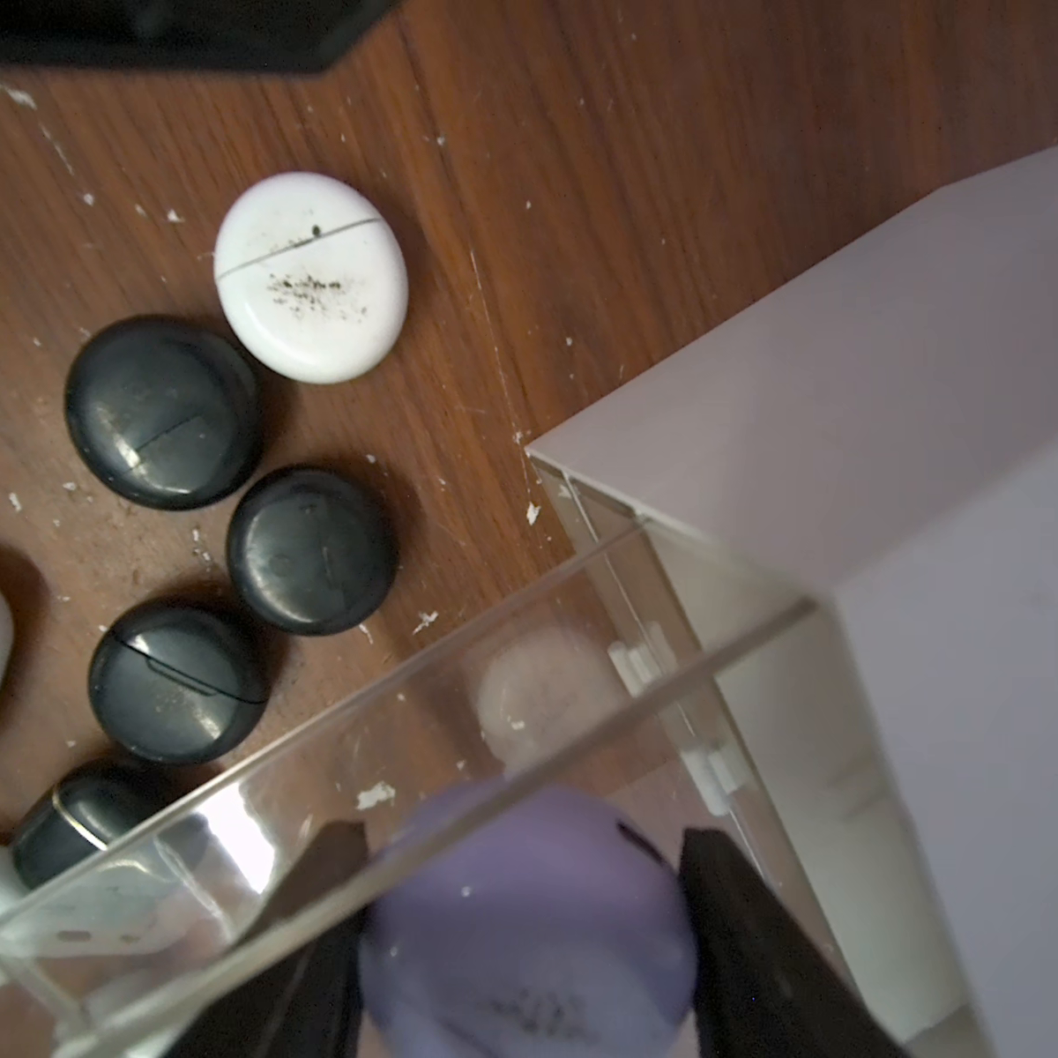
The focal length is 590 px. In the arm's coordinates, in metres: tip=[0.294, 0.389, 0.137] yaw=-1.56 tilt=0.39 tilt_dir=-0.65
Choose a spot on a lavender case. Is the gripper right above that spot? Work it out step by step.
Lavender case: at (533, 927)
Spot straight below the gripper: (508, 869)
Gap right in the image ≈ -0.001 m
Gap up in the image ≈ 0.005 m, ignoring height (the point only appears below the landing spot because of the viewpoint)
Image right, in the arm's axes = (cos(yaw), sin(yaw)) = (cos(-1.56), sin(-1.56)) = (0.011, -1.000)
Image up, in the arm's axes = (-sin(yaw), cos(yaw)) = (1.000, 0.011)
Move = gap right * image right + gap up * image up = -0.001 * (0.011, -1.000) + 0.005 * (1.000, 0.011) = (0.005, 0.001) m
Target = tip + move = (0.294, 0.389) + (0.005, 0.001) = (0.299, 0.390) m
Length of the move = sqrt(0.005^2 + 0.001^2) = 0.005 m
Lined up (within 0.02 m)? 0.005 < 0.02, so yes
